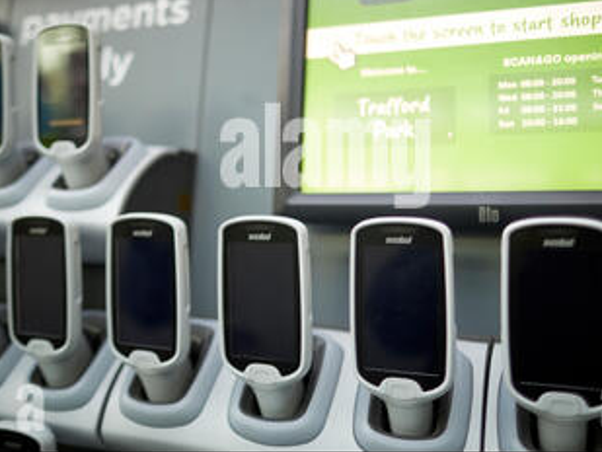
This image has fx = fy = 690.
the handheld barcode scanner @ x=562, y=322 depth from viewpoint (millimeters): 465
